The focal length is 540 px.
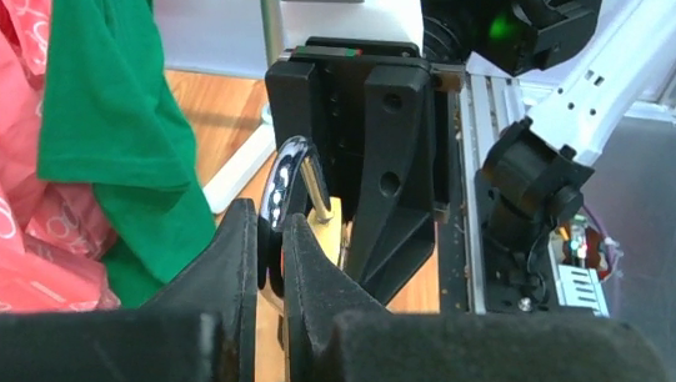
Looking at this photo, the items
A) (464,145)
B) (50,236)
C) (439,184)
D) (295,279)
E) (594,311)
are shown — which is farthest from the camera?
(464,145)

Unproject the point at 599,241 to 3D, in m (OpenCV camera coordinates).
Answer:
(0.283, 0.054, 0.626)

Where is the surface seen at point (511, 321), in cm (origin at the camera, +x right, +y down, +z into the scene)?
(1.1, 0.8, 3.6)

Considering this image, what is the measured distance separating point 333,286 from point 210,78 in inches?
29.09

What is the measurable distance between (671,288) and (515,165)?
22.9 cm

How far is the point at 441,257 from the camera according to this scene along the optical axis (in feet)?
1.978

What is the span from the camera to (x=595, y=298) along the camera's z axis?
1.891 feet

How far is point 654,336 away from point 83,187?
0.556 metres

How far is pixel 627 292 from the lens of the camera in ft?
1.918

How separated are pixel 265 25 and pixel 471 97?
1.111ft

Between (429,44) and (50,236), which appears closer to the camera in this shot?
(429,44)

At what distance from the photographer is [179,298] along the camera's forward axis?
8.5cm

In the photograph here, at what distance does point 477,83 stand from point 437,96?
0.641m

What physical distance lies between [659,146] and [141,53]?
0.661 m

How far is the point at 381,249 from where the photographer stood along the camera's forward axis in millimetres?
233

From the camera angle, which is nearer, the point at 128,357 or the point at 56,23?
the point at 128,357

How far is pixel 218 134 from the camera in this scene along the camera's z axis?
702mm

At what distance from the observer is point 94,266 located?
45.5 centimetres

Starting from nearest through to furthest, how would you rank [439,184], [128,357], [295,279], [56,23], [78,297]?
[128,357], [295,279], [439,184], [56,23], [78,297]

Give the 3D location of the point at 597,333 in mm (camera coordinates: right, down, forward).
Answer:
(16, 9, 36)

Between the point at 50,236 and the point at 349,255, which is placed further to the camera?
the point at 50,236

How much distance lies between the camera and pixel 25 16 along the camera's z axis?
13.50 inches

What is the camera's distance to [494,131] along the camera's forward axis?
74.8 centimetres
